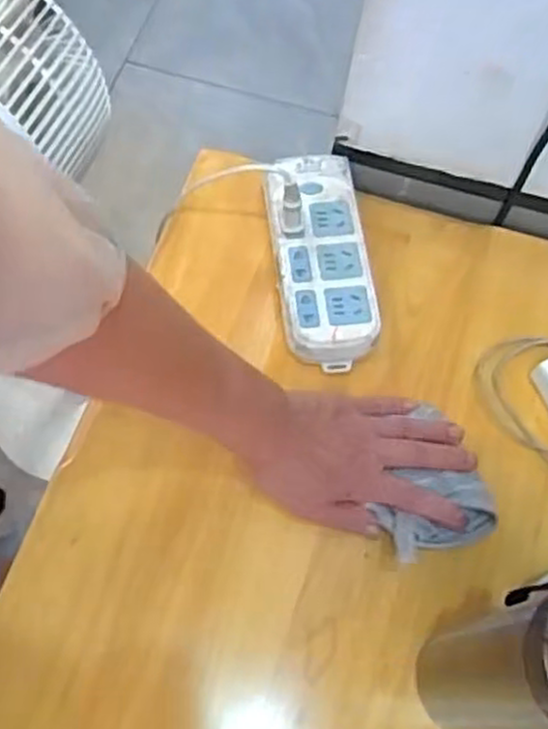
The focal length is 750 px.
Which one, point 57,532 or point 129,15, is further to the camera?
point 129,15

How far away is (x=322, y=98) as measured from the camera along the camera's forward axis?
1.674 m

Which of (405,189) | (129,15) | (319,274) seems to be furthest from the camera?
(129,15)

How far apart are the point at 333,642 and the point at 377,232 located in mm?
351

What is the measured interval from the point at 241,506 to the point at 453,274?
0.271 metres

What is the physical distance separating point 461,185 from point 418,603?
0.353 metres

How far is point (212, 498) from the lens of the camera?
56.4 cm

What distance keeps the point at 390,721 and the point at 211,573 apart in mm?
158

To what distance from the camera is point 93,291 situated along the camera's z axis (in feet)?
0.980

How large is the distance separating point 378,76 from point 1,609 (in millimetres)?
479

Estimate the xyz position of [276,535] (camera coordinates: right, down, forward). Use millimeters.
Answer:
(1, 128, 553)

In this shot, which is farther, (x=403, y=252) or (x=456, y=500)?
(x=403, y=252)

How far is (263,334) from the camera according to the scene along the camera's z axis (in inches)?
24.66

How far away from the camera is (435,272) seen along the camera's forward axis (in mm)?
660

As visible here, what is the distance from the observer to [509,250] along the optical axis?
67.5 centimetres

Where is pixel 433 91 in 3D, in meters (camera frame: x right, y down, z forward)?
(0.114, -0.199, 0.582)

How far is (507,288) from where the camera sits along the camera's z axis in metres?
0.661

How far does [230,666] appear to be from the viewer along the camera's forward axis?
509 millimetres

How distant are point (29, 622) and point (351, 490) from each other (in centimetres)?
24.6

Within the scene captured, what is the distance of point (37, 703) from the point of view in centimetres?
47.9

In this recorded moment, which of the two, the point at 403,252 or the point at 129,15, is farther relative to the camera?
the point at 129,15

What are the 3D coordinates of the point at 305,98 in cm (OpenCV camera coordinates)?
(6.1, -56.8, 167.6)

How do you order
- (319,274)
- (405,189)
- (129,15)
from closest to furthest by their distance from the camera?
(319,274), (405,189), (129,15)
